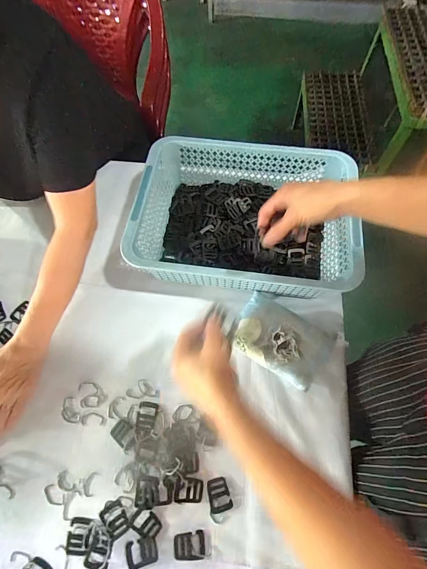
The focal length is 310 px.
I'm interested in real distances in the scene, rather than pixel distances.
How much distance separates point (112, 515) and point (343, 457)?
35.1 centimetres

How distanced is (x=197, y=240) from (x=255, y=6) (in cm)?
250.7

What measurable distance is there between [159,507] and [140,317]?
0.299 meters

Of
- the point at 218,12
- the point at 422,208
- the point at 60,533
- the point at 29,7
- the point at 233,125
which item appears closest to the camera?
the point at 422,208

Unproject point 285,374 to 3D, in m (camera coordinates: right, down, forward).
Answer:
(0.118, 0.148, 0.504)

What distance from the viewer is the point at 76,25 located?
948mm

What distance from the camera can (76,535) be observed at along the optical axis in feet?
1.432

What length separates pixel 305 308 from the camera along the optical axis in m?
0.586

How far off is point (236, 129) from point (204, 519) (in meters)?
2.039

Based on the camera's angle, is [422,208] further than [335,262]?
No

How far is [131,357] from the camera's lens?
0.542m

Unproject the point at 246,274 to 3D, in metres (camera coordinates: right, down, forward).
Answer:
(0.052, -0.016, 0.481)

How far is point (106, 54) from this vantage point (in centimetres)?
102.2

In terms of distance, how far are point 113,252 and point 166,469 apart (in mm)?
419

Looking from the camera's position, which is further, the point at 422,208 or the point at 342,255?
the point at 342,255

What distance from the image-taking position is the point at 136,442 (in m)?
0.484

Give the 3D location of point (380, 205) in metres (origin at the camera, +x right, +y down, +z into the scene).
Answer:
(0.185, -0.088, 0.339)

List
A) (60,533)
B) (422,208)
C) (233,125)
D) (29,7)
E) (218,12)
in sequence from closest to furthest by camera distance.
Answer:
(422,208), (60,533), (29,7), (233,125), (218,12)

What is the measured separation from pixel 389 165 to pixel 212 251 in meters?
0.960

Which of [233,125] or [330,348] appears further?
[233,125]

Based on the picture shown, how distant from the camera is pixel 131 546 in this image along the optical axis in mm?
430

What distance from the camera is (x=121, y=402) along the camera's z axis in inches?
20.13

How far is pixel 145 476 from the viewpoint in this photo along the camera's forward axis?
466mm
